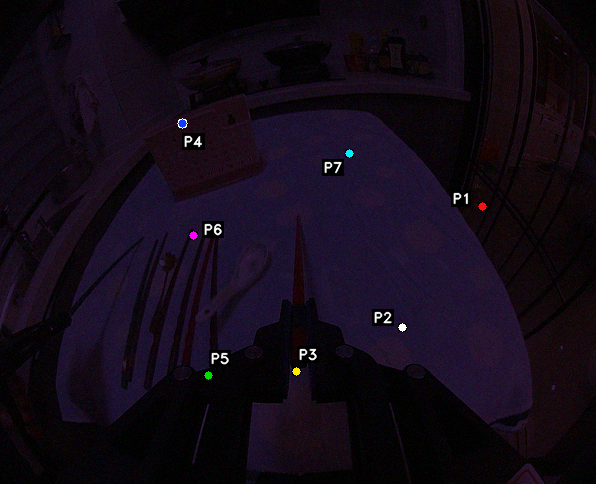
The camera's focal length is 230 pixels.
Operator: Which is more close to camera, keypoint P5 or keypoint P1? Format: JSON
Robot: {"result": "keypoint P5"}
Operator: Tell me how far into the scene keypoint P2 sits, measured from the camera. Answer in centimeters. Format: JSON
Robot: {"result_cm": 19.2}
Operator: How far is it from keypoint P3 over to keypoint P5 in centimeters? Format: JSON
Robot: {"result_cm": 13.7}
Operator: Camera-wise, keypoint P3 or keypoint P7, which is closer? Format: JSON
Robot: {"result": "keypoint P3"}
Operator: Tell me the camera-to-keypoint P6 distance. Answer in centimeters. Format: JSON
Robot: {"result_cm": 32.3}
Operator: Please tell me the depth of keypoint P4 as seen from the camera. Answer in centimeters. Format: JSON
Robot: {"result_cm": 29.3}
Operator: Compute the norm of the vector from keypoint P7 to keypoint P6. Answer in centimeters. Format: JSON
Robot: {"result_cm": 31.6}
